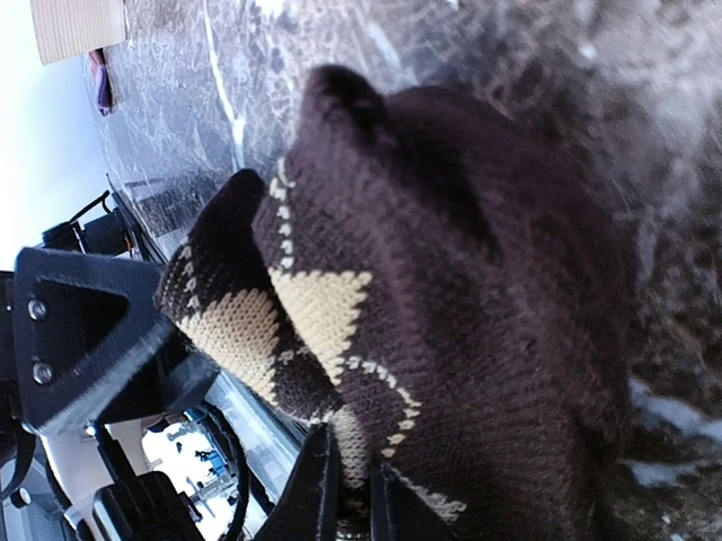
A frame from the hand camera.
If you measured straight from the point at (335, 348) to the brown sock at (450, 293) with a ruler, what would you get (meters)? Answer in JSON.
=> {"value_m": 0.024}
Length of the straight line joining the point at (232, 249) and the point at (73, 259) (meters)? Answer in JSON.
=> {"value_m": 0.066}
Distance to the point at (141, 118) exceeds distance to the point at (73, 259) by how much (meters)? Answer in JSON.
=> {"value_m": 0.102}
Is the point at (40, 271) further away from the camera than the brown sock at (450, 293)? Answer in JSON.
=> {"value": true}
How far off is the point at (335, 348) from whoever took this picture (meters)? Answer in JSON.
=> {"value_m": 0.066}
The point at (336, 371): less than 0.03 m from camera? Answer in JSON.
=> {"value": false}
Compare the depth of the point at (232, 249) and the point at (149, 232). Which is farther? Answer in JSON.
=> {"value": "point at (149, 232)"}
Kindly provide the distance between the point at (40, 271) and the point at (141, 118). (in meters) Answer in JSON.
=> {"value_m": 0.140}
